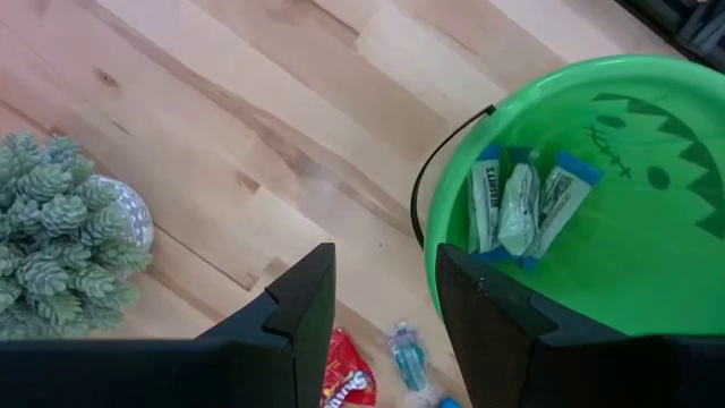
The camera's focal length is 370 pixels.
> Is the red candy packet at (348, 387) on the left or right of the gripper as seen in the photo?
left
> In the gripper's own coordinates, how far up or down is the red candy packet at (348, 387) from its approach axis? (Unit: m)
0.204 m down
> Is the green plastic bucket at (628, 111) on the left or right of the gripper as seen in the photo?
right
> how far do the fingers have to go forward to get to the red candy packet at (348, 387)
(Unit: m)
0.144 m
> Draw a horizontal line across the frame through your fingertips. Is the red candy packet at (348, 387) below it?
yes
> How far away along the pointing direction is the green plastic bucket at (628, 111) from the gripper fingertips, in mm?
105 mm
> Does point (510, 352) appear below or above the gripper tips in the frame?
below
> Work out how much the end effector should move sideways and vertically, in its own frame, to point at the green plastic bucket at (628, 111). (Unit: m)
0.133 m to the right and 0.032 m up
